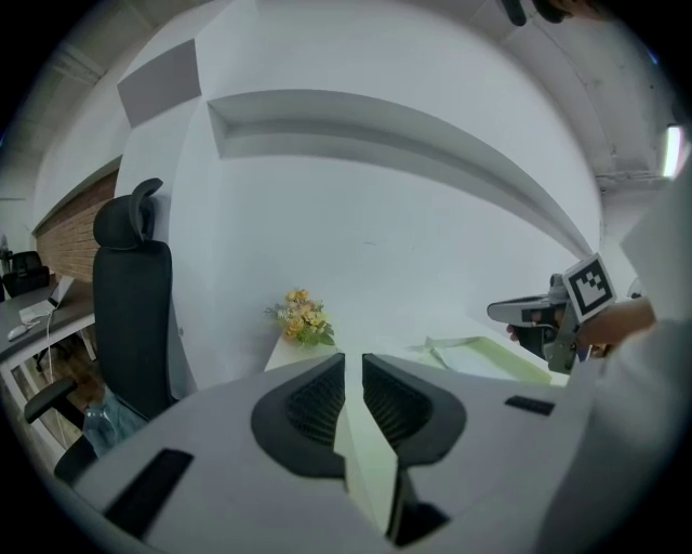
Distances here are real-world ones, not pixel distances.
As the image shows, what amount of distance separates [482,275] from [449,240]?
0.930 feet

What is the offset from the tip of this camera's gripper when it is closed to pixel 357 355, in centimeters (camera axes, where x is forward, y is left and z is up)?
(28.4, -1.5, -14.8)

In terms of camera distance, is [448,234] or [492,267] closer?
[448,234]

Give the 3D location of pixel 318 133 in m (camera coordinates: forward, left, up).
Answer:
(0.459, 0.105, 0.505)

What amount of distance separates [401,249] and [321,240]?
0.954 feet

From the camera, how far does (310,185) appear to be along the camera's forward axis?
1.630ft

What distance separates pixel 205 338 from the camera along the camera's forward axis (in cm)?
46.0

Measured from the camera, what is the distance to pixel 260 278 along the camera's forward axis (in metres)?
0.533

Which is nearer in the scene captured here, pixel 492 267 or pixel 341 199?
pixel 341 199

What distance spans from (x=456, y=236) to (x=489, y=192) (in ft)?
1.065

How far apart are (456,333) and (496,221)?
1.976ft

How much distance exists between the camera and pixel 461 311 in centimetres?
68.1

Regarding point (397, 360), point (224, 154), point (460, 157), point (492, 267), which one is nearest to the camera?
point (397, 360)

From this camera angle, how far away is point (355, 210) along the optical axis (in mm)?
533

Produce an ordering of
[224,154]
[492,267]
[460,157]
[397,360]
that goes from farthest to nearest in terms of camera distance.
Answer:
[492,267], [460,157], [224,154], [397,360]

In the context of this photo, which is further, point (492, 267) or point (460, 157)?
point (492, 267)

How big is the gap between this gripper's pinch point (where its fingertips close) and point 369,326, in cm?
45.5

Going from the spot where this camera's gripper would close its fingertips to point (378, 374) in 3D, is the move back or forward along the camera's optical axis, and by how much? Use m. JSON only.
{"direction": "back", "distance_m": 0.022}

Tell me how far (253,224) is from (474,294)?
0.986 m

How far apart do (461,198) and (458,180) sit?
0.082m

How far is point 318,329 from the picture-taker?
1.362ft

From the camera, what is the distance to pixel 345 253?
557 mm

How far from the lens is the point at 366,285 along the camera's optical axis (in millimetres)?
590

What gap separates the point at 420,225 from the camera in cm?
57.3

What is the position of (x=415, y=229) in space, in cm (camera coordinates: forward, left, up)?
(57.4, -25.3, 17.8)

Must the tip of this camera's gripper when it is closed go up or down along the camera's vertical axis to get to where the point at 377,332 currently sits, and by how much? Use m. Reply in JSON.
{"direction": "down", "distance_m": 0.126}

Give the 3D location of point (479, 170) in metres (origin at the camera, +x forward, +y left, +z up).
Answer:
(0.558, -0.614, 0.500)
